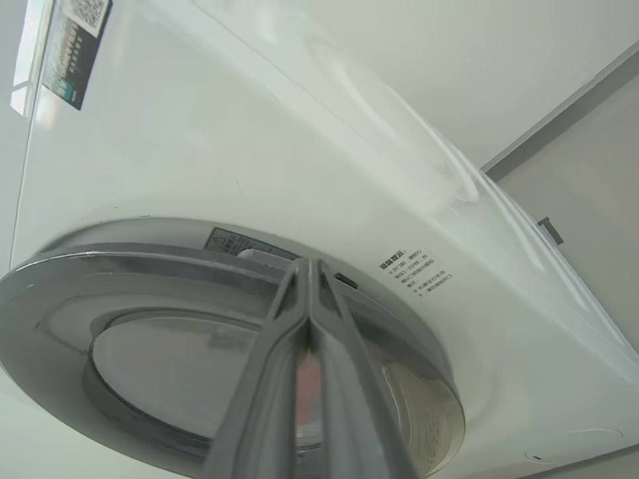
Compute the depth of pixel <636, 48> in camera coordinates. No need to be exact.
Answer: Maybe 57 cm.
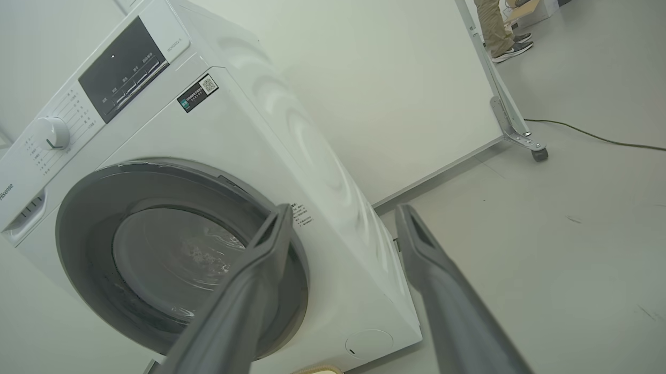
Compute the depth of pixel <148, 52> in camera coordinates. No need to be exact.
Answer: Maybe 32 cm.
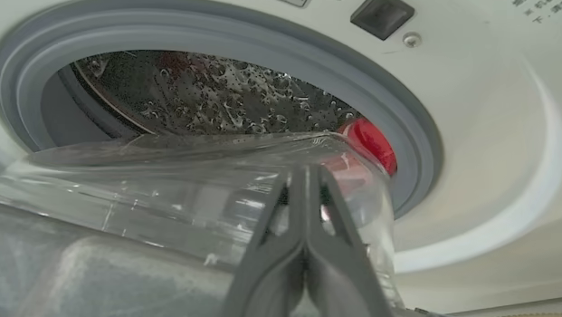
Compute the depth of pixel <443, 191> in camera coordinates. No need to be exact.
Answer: Maybe 23 cm.
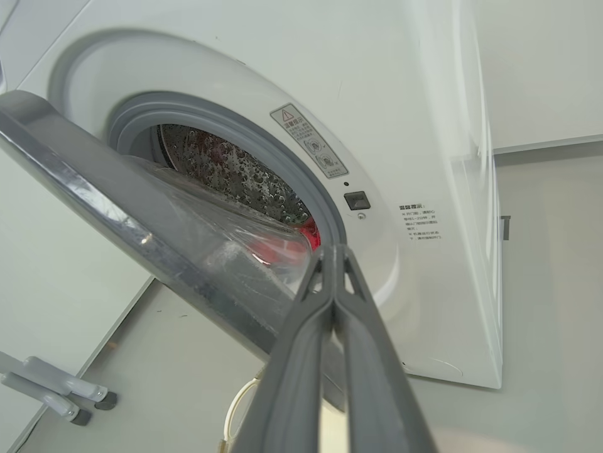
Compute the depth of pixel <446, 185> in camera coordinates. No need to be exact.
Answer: Maybe 17 cm.
